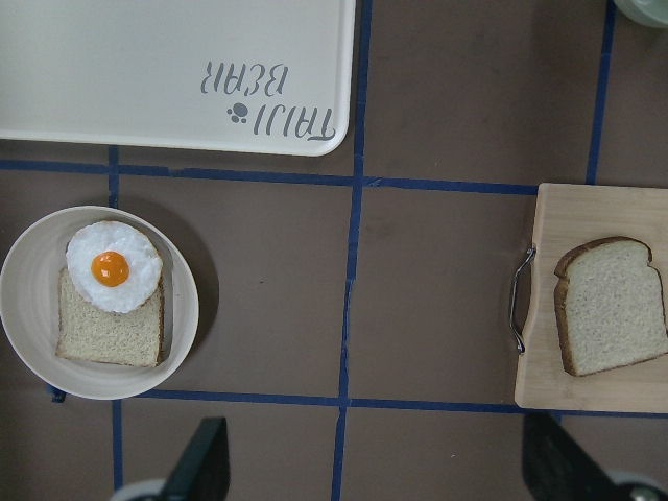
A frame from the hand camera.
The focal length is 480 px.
Please report the distance between the lens and the spot at pixel (583, 463). Give it in centimetres.
The z-distance from the camera to the spot at pixel (583, 463) is 11.4 cm.
Please report the distance between the lens and the spot at pixel (80, 283). Give it in centimetres.
The z-distance from the camera to the spot at pixel (80, 283) is 47.8 cm.
Please report the distance between the lens and the spot at pixel (338, 222). Give it in centimetres.
The z-distance from the camera to the spot at pixel (338, 222) is 49.7 cm.
Please report the distance between the lens and the spot at pixel (16, 197). Give it in centimetres.
The z-distance from the camera to the spot at pixel (16, 197) is 49.0 cm.
Please report the distance between the lens and the spot at pixel (216, 357). Give it in centimetres.
The z-distance from the camera to the spot at pixel (216, 357) is 51.9 cm.
Please report the distance between the lens and the spot at pixel (140, 138). Give it in centimetres.
The z-distance from the camera to the spot at pixel (140, 138) is 48.0 cm.
Based on this photo, what's the distance between the spot at pixel (216, 357) and the spot at pixel (80, 283) in centimetres?
A string stretched from the spot at pixel (216, 357) to the spot at pixel (80, 283) would measure 15.5 cm.
What's the range from the camera to the spot at pixel (99, 81) in centimetres?
The spot at pixel (99, 81) sits 47.2 cm from the camera.
